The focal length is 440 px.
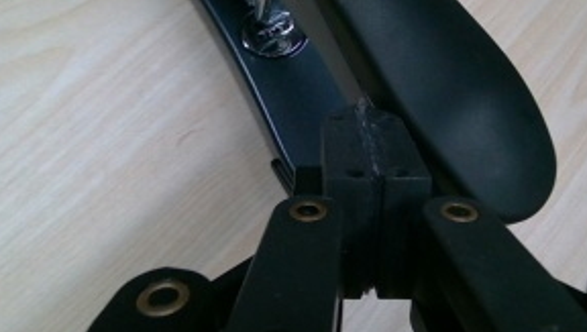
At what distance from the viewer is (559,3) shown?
0.749 ft

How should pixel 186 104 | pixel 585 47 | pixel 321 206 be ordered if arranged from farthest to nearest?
pixel 585 47 > pixel 186 104 > pixel 321 206

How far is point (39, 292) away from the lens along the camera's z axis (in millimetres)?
161

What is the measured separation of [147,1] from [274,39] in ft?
0.19

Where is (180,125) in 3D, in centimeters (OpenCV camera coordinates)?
(-4.5, -1.7, 18.2)

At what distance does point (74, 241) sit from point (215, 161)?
0.187 ft

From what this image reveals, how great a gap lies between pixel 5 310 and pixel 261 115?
11.1 centimetres

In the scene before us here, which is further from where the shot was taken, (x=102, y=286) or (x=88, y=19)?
(x=88, y=19)

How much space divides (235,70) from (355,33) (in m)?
0.10

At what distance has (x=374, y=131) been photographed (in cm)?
9.8

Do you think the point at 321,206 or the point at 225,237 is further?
the point at 225,237

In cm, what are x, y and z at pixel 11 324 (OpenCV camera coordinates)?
(-9.4, 5.3, 15.7)

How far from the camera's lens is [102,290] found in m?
0.16

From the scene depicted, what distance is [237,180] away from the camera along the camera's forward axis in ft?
0.59

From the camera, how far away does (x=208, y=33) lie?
0.19 meters

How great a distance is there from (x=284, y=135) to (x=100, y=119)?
0.236 feet

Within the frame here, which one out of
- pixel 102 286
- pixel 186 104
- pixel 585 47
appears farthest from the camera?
pixel 585 47

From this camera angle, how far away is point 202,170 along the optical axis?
179 millimetres

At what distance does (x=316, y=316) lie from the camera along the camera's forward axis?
55 mm

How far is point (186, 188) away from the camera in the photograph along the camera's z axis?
17.6 cm

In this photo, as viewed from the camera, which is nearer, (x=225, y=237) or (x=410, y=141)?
(x=410, y=141)

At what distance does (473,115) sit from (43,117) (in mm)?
158

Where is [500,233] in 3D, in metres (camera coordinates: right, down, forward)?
(0.033, 0.011, 0.069)
